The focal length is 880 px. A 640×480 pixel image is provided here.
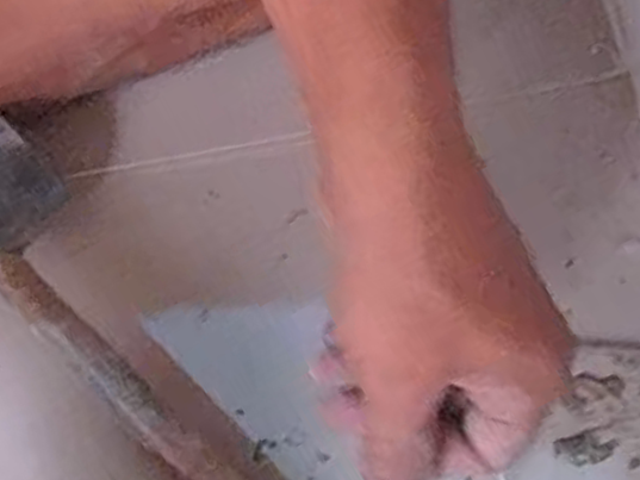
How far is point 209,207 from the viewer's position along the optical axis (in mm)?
425

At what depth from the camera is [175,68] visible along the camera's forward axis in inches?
17.01

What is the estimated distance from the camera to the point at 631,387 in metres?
0.40

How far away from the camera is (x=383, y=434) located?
0.30m

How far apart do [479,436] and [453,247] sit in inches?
3.28

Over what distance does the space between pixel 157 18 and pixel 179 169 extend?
3.04 inches

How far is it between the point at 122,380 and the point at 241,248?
0.09m

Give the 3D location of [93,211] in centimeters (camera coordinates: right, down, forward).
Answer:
(-10.7, -1.3, 41.3)

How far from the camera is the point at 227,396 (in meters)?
0.40

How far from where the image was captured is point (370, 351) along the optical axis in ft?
0.93

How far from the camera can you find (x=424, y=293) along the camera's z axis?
26.9 cm

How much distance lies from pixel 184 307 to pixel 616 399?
0.662 feet

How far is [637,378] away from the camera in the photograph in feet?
1.32

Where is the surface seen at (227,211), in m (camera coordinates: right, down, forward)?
(-0.045, -0.014, 0.425)

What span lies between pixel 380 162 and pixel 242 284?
0.550 ft

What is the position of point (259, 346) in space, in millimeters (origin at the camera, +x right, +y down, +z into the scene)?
(-29, 50, 412)

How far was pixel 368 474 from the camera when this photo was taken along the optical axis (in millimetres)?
323
